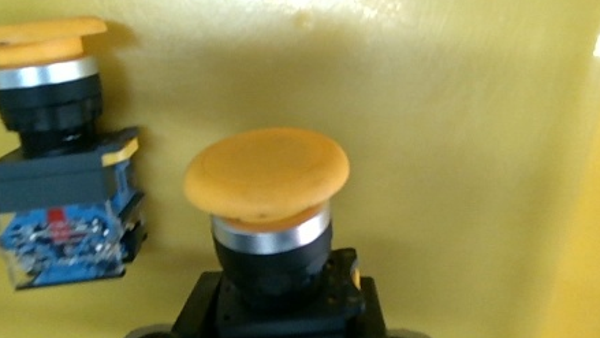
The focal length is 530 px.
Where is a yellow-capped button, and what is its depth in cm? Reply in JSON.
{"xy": [263, 177], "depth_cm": 12.5}
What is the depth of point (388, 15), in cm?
17.9
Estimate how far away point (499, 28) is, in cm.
18.2
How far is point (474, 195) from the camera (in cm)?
19.2
